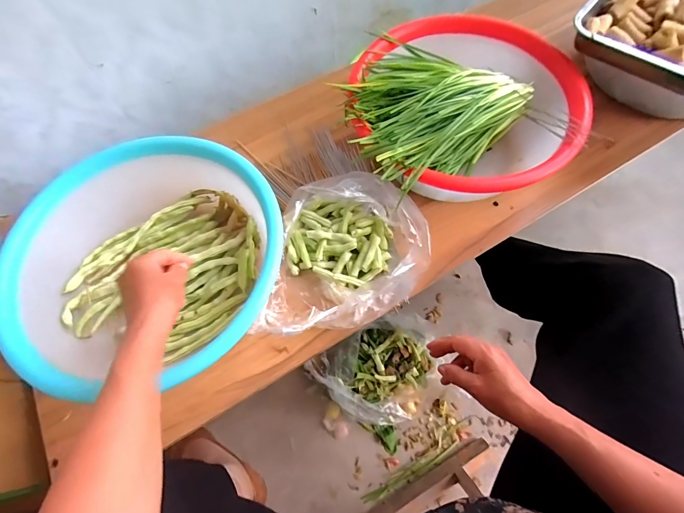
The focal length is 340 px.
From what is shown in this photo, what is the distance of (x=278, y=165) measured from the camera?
63.7cm

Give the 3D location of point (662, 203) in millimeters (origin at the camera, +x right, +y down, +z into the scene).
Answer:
(812, -134, 868)

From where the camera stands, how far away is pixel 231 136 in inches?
26.41

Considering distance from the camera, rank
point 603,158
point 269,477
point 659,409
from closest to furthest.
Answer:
point 659,409
point 603,158
point 269,477

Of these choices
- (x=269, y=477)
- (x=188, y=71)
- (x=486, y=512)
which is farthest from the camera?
(x=188, y=71)

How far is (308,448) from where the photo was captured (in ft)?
2.338

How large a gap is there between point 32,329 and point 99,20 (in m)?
0.584

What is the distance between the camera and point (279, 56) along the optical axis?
879mm

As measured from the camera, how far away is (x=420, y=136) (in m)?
0.506

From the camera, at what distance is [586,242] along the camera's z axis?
818 millimetres

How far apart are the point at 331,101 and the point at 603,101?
0.506 m

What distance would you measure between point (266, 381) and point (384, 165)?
13.74 inches

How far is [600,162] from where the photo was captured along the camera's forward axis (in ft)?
2.082

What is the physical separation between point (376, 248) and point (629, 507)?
38.0 cm

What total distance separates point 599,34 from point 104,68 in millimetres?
905

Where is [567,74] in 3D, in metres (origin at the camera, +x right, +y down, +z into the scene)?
(0.358, -0.290, 0.544)

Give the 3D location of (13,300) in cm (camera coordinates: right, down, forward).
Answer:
(-41.6, 5.6, 43.3)

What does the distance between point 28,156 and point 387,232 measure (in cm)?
79.6

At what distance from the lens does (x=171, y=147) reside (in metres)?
0.492

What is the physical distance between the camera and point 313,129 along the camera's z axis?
0.666 m

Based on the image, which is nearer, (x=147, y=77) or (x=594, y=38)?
(x=594, y=38)

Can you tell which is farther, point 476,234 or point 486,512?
point 476,234

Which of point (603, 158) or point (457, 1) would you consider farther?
point (457, 1)
